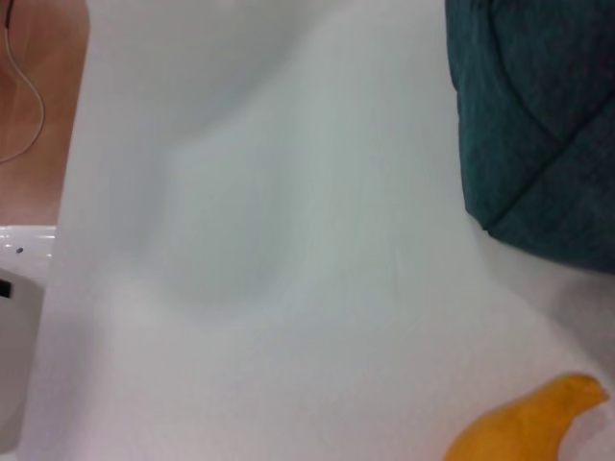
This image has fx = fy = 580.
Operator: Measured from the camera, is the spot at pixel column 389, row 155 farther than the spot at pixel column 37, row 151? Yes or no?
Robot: No
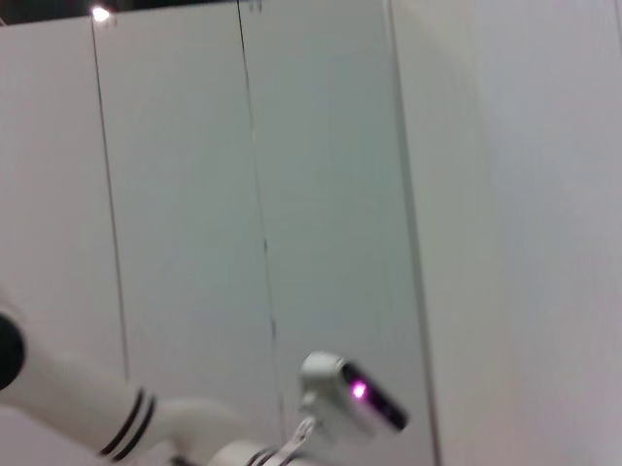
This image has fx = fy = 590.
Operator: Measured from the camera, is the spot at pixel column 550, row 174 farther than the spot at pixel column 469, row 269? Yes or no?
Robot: No
